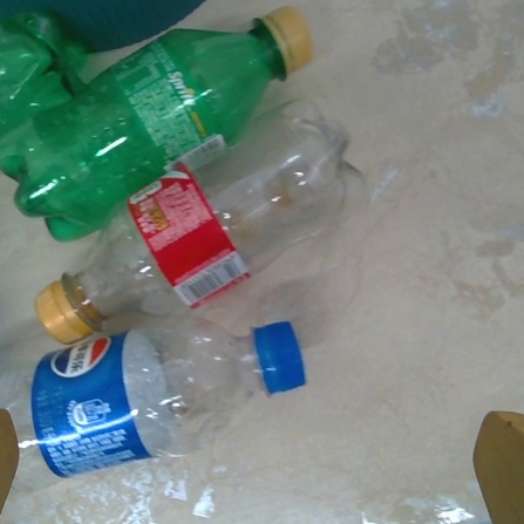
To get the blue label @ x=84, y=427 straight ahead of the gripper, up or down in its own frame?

down

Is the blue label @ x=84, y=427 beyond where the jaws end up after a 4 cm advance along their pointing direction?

yes

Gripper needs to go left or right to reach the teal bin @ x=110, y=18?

left

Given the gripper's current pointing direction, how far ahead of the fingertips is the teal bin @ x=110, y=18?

about 8.4 in

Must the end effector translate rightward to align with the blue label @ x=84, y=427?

no

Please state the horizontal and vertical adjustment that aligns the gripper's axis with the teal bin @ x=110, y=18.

2.9 in to the left, 3.2 in up

